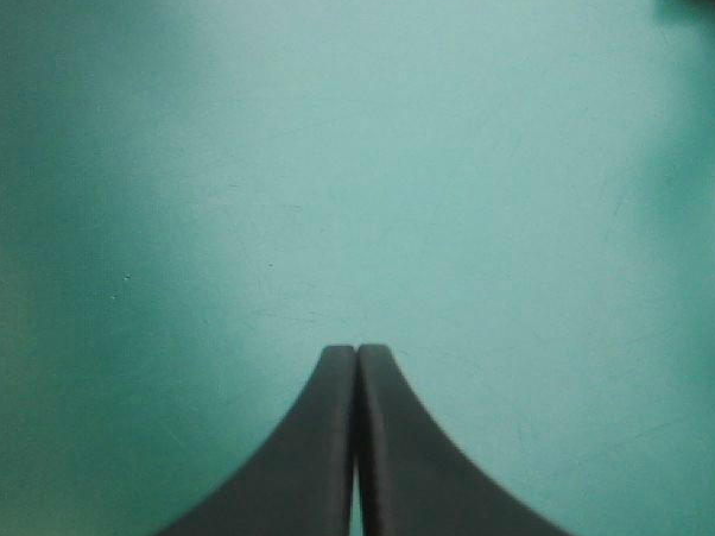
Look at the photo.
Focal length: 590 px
depth of the surface at (193, 344): 14.1 in
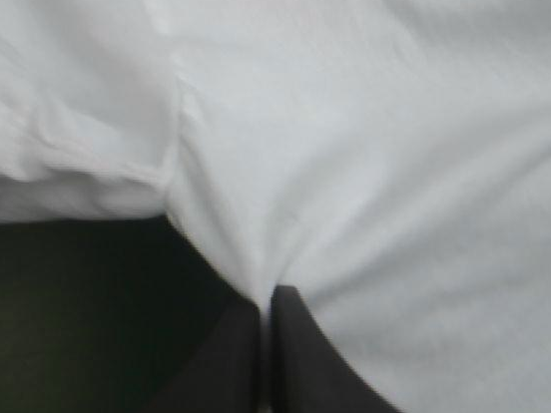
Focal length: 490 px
depth of the surface at (207, 382): 3.0 in
